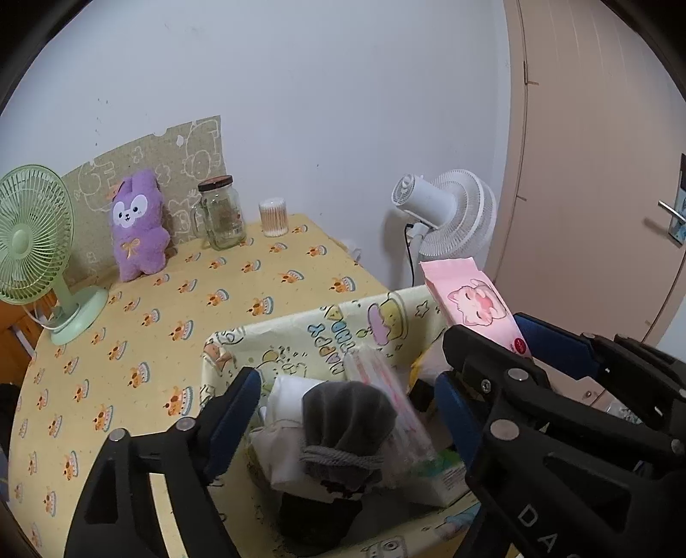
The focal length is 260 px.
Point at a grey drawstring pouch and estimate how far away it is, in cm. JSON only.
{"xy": [347, 412], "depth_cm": 11.9}
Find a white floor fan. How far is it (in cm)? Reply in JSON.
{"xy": [446, 215], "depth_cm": 62.8}
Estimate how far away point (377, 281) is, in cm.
38.6
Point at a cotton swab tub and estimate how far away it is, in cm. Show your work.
Location: (273, 217)
Opposite edges: (260, 219), (288, 215)
Apparent size = sqrt((288 - 260)**2 + (219 - 215)**2) = 28 px
Physical size ~ 5.7 cm
Distance = focal length * physical size / apparent size = 260 * 5.7 / 28 = 52.9 cm
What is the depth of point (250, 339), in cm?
16.4
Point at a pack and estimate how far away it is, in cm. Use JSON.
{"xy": [472, 301], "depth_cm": 12.0}
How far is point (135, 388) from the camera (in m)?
0.224
